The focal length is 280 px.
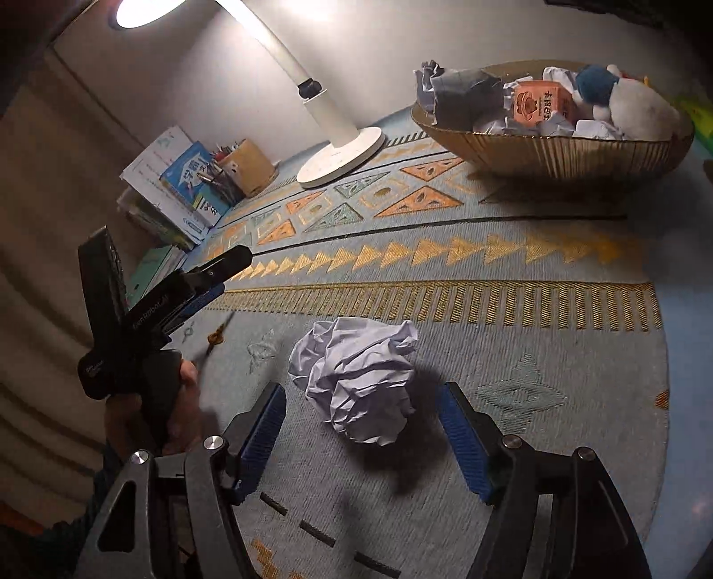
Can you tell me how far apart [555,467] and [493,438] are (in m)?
0.023

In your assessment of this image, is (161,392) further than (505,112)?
Yes

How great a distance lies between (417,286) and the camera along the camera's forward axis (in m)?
0.180

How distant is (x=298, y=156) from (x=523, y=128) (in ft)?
1.699

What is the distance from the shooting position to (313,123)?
1.435 ft

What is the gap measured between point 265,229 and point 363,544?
0.400 meters

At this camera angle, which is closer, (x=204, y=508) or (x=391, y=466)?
(x=204, y=508)

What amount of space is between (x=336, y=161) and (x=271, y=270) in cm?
19.3

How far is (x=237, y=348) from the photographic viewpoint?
0.251 meters

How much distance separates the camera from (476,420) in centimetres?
7.8

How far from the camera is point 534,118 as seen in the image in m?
0.144

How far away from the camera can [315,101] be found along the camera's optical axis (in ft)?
1.058

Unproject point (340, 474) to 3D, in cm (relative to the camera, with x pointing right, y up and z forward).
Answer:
(-1.1, -8.8, 13.5)

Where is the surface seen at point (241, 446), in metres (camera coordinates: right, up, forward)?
(-0.035, -0.039, 0.070)

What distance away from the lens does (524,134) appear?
12.2 cm

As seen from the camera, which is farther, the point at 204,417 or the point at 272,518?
the point at 204,417

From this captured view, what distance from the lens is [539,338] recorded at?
119mm

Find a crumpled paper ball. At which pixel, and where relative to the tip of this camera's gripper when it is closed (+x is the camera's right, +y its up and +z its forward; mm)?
(357, 379), offset (-2, 11, -19)
